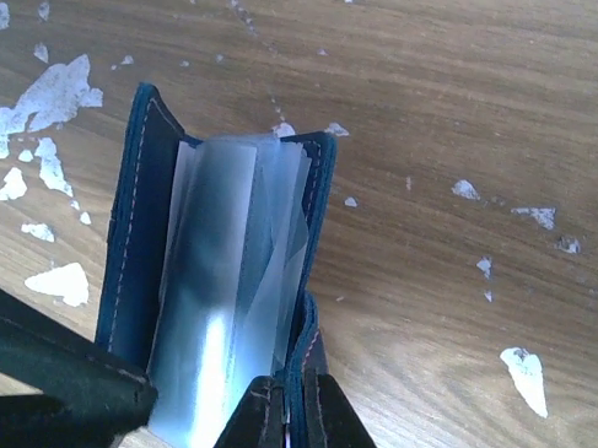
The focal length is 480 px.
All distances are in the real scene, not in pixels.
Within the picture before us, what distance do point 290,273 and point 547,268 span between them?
0.288 feet

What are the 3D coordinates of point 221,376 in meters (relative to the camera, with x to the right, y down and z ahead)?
(-0.019, 0.038, 0.117)

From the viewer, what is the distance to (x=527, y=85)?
15.7 centimetres

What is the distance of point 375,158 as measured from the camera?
6.69 inches

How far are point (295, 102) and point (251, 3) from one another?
45 millimetres

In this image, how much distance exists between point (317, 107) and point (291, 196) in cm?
6.9

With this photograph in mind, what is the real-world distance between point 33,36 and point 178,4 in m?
0.076

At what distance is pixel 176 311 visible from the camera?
122 mm

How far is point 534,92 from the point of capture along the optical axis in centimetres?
15.6

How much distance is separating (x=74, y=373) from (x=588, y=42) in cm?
17.1

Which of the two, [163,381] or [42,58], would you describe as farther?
[42,58]

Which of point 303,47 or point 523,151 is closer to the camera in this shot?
point 523,151

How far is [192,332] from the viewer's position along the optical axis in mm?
120

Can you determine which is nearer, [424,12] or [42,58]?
[424,12]

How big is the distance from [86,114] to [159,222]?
11.3 centimetres

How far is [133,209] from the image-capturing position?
110 millimetres

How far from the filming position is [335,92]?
176 millimetres

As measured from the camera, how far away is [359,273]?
0.555 ft

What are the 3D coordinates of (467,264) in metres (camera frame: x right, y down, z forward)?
(0.055, 0.013, 0.159)

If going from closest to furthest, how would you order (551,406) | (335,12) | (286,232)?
(286,232), (551,406), (335,12)

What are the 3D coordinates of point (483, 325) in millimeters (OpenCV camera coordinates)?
(60, 33, 157)

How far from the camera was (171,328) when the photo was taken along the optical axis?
0.123 metres

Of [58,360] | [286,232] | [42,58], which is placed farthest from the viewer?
[42,58]
